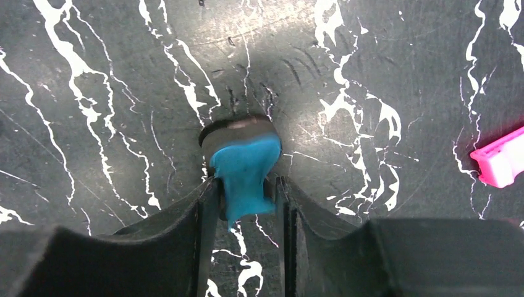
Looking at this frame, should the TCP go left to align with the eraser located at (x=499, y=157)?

no

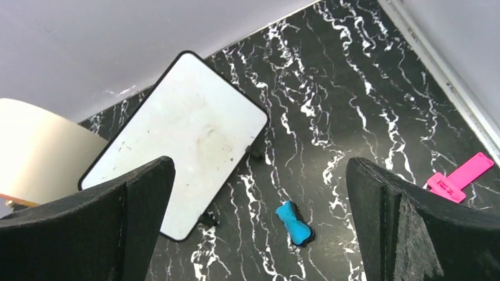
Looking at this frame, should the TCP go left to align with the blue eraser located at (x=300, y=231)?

no

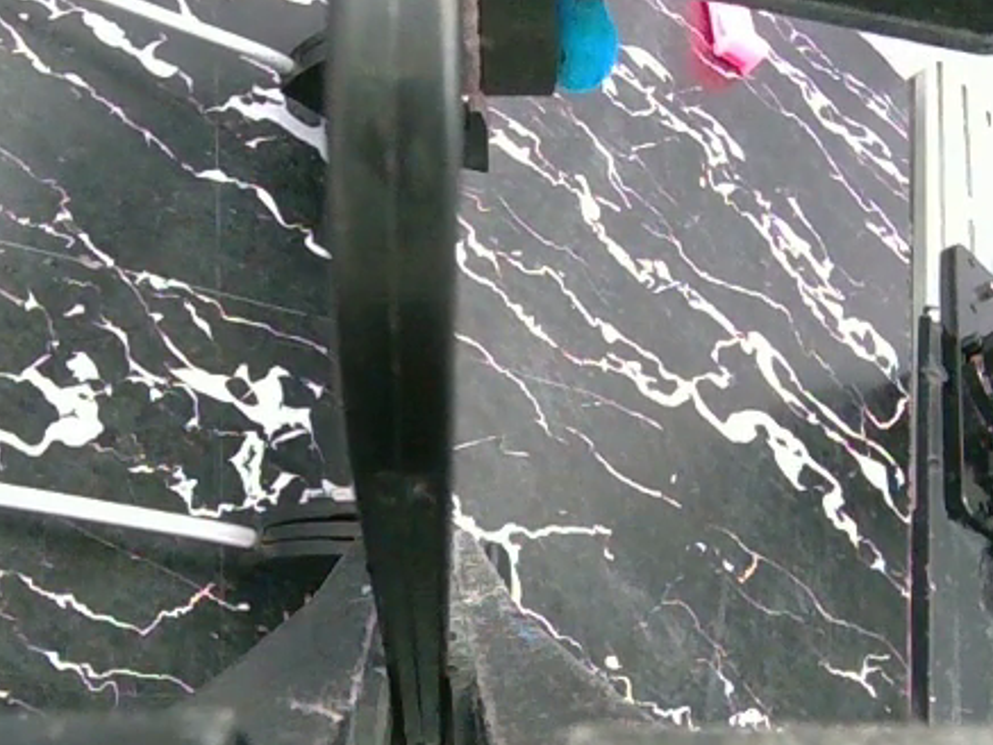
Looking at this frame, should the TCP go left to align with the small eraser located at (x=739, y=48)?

no

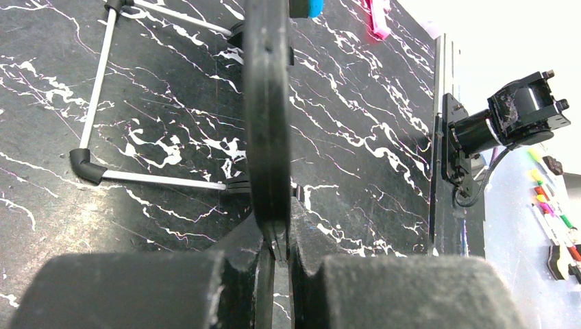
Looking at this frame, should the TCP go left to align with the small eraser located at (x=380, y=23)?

no

